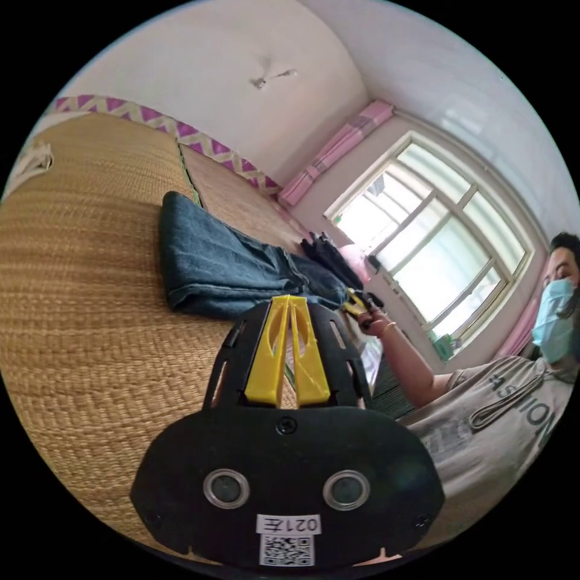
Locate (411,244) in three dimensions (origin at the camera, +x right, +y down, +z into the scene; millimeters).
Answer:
(1448, -601, 1706)

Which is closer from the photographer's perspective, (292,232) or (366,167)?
(292,232)

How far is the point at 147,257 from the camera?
0.663ft

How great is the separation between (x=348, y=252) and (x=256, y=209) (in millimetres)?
846

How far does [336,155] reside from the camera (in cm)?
187.7

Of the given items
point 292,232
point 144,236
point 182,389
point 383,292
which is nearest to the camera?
point 182,389

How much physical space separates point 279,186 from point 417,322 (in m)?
2.653

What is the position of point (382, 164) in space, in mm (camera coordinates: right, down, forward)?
(1260, -1819, 1755)

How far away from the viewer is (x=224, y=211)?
56.1 centimetres

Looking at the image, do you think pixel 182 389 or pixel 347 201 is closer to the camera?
pixel 182 389

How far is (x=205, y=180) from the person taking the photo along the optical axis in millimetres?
669

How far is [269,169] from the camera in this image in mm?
2018

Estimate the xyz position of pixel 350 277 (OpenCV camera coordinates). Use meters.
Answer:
(0.356, -0.109, 1.001)

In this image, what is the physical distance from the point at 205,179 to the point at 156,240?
0.701 meters

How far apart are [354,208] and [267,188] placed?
130.8 cm

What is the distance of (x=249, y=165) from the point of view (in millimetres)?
1815

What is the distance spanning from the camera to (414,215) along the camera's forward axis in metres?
1.638

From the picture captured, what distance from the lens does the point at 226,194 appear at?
0.754 m

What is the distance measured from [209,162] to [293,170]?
141.6 cm

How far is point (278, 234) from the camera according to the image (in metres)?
0.899

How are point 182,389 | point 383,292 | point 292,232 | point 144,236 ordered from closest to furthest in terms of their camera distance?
point 182,389, point 144,236, point 292,232, point 383,292

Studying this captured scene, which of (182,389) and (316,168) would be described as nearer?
(182,389)

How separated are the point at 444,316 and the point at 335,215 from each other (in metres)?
1.875
